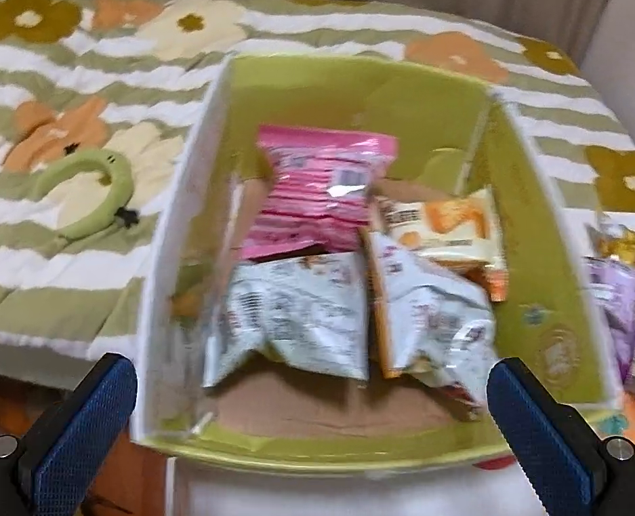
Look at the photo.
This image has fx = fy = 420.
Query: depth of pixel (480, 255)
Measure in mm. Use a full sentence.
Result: The camera is separated from pixel (480, 255) by 320 mm.
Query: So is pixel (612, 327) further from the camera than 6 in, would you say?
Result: Yes
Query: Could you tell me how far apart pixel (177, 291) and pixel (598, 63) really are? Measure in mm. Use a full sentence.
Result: The estimated distance from pixel (598, 63) to pixel (177, 291) is 1633 mm.
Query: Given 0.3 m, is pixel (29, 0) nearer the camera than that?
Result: No
